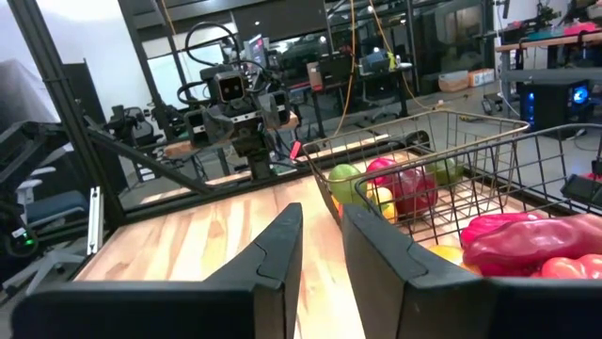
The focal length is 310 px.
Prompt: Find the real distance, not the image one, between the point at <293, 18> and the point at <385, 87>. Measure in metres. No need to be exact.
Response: 1.7 m.

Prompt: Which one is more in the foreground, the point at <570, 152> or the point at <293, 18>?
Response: The point at <570, 152>.

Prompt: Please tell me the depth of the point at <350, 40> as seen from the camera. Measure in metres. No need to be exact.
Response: 4.5 m.

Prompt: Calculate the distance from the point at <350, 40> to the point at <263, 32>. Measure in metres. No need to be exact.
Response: 1.3 m.

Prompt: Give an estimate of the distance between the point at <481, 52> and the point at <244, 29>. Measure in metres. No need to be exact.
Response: 3.7 m.

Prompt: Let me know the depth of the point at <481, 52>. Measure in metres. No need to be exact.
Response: 4.8 m.

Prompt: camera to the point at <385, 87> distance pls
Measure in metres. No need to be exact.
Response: 4.6 m.

